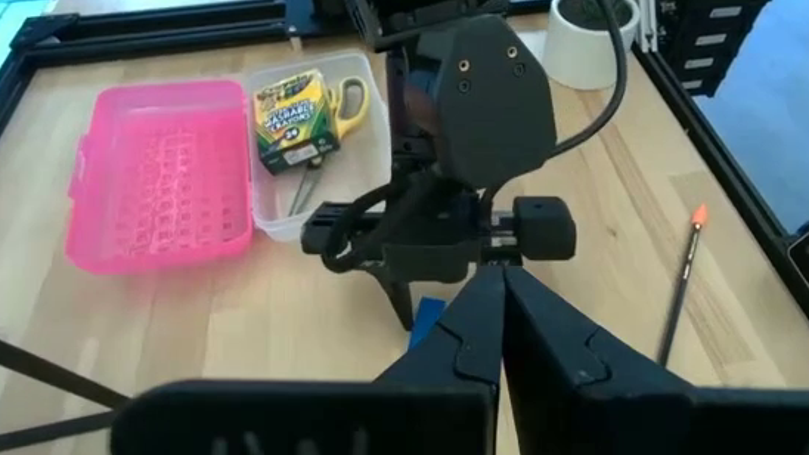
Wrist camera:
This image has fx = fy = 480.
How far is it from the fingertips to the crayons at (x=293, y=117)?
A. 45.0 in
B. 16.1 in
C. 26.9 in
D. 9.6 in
B
